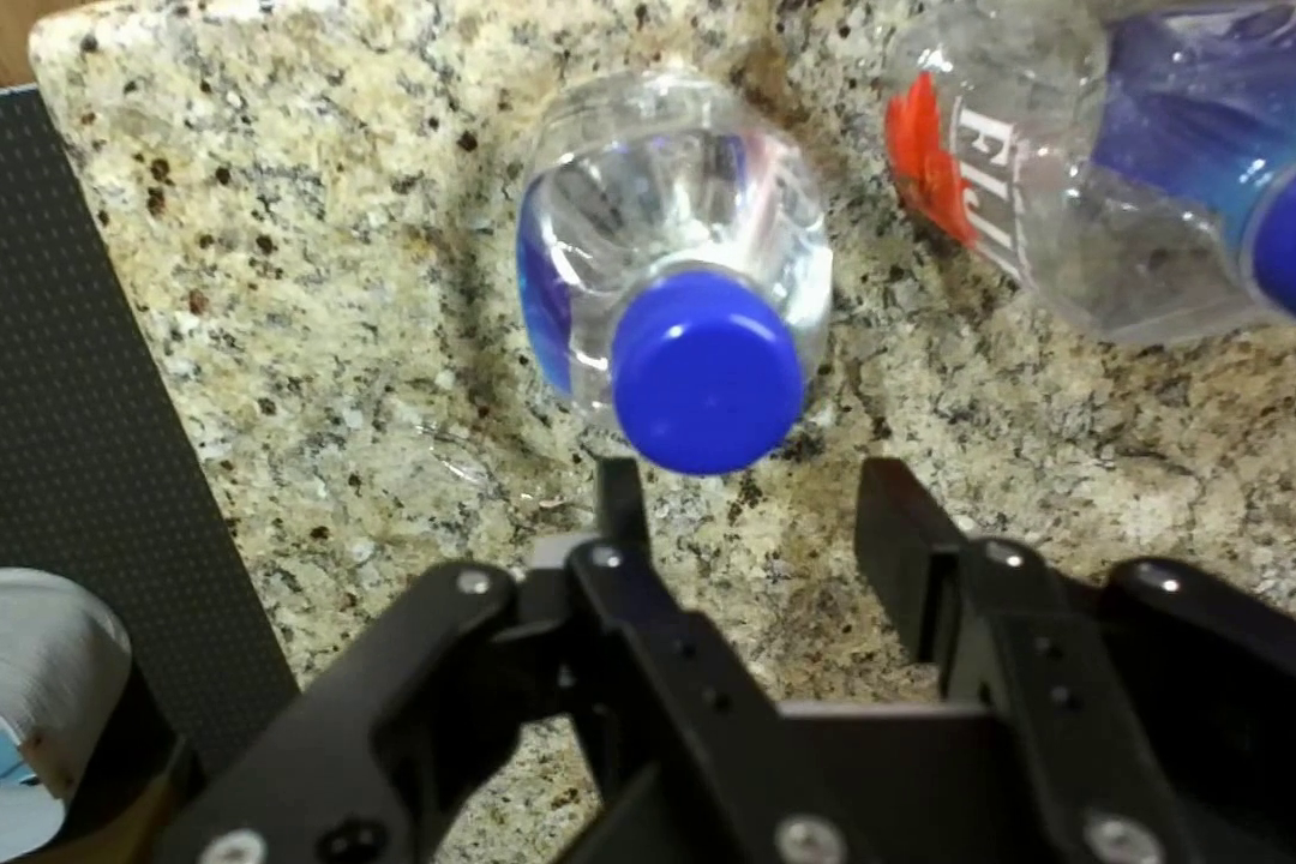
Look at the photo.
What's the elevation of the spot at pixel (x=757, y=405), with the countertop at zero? 0.178 meters.
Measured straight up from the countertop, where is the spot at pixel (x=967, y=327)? 0.000 meters.
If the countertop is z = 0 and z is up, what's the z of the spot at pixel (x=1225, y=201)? 0.151 meters.
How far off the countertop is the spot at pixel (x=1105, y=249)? 0.134 meters.
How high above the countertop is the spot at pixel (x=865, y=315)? 0.000 meters.
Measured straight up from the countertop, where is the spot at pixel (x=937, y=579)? 0.188 meters.
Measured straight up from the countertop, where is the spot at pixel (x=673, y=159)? 0.131 meters.
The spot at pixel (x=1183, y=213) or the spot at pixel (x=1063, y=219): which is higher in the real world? The spot at pixel (x=1183, y=213).
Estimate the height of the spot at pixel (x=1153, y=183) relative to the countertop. 0.139 meters.
